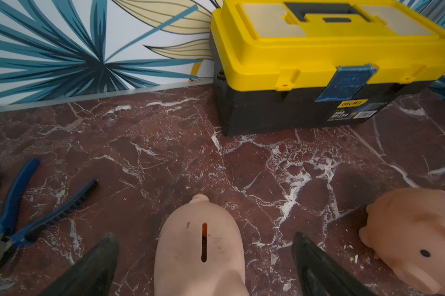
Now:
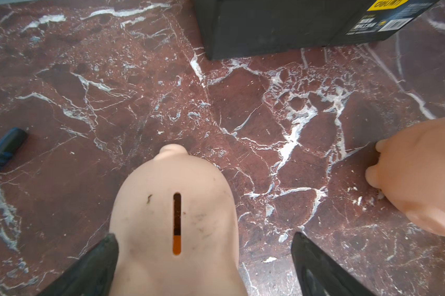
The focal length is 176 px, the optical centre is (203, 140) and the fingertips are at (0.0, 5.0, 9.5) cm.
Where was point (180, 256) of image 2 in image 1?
[206, 262]
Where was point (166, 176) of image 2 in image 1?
[198, 212]
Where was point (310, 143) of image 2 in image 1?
[306, 203]
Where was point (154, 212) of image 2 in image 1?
[191, 233]
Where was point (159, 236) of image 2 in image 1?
[193, 248]
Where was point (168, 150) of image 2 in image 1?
[198, 197]
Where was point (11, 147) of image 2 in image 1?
[87, 192]
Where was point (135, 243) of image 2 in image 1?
[179, 252]
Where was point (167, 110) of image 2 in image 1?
[194, 170]
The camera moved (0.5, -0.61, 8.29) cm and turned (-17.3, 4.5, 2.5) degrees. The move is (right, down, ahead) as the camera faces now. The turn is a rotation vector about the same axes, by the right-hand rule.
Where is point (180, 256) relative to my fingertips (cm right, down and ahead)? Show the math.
Same point in image 1: (206, 262)
Lens distortion: small
Without the rotation = (206, 262) rotated by (17.3, -4.5, -2.5) degrees = (196, 195)
Disparity in y = 195 - 256 = -61 px
Pixels from centre = 195 - 140 = 55 px
Depth = (focal length * move down - pixels from centre * move ahead) / disparity = (176 * (-0.61) - 55 * 8.29) / (-61) = (-107.36 - 455.95) / (-61) = -563.31 / (-61) = 9.2 cm
Right of the camera: about -1.2 cm
Down from the camera: about 5.7 cm
Offset = (right, down, depth) - fingertips = (-1.2, 5.7, 9.2) - (0.0, 5.0, 9.5) = (-1.2, 0.7, -0.3) cm
Would the fingertips close on that exact spot? yes
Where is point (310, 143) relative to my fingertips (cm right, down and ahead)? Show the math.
Same point in image 1: (306, 203)
Lens distortion: small
Without the rotation = (306, 203) rotated by (17.3, -4.5, -2.5) degrees = (285, 142)
Disparity in x = 285 - 310 = -25 px
Pixels from centre = 285 - 203 = 82 px
Depth = (focal length * move right - pixels from centre * move ahead) / disparity = (176 * 0.5 - 82 * 8.29) / (-25) = (88 - 679.78) / (-25) = -591.78 / (-25) = 23.7 cm
Right of the camera: about 14.3 cm
Down from the camera: about 0.3 cm
Offset = (right, down, depth) - fingertips = (14.3, 0.3, 23.7) - (0.0, 5.0, 9.5) = (14.3, -4.7, 14.2) cm
Would the fingertips close on that exact spot? no
